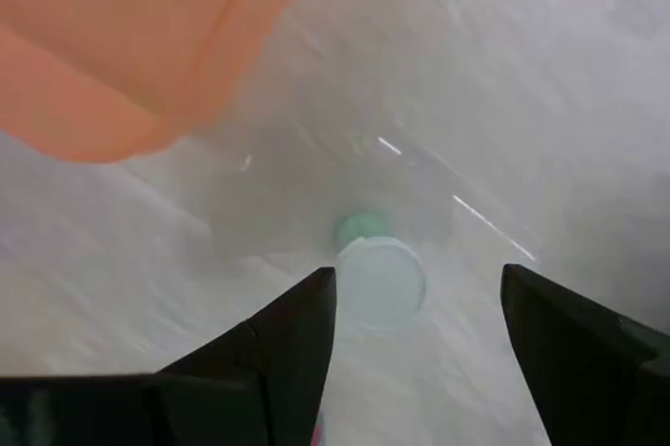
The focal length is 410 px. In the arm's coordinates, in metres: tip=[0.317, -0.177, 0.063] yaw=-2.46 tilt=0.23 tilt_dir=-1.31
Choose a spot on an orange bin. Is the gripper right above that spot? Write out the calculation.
Orange bin: pixel (117, 68)
Going straight down, the gripper lands at: (399, 235)
Error right in the picture ≈ -0.110 m
Error up in the picture ≈ 0.067 m
Picture right, in the arm's axes = (cos(yaw), sin(yaw)) = (cos(-2.46), sin(-2.46)) = (-0.777, -0.630)
Picture up, in the arm's axes = (-sin(yaw), cos(yaw)) = (0.630, -0.777)
Move = error right × picture right + error up × picture up = -0.110 × (-0.777, -0.630) + 0.067 × (0.630, -0.777) = (0.128, 0.017) m
Goal = tip + move = (0.317, -0.177) + (0.128, 0.017) = (0.445, -0.160) m
Distance to move = √(0.128² + 0.017²) = 0.129 m
Lined up (within 0.02 m)? 0.129 ≥ 0.02, so no
